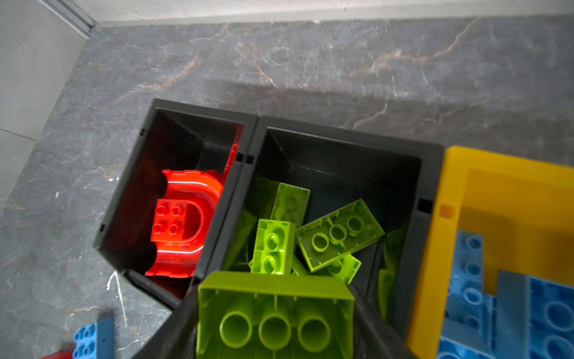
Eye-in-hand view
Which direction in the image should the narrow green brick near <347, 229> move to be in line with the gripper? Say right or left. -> left
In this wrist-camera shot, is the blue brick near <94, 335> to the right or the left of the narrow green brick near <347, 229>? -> left
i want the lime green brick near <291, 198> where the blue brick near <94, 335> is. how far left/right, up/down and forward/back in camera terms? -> 0.223 m to the left, 0.150 m down, 0.035 m forward
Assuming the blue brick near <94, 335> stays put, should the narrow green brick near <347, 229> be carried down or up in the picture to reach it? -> down
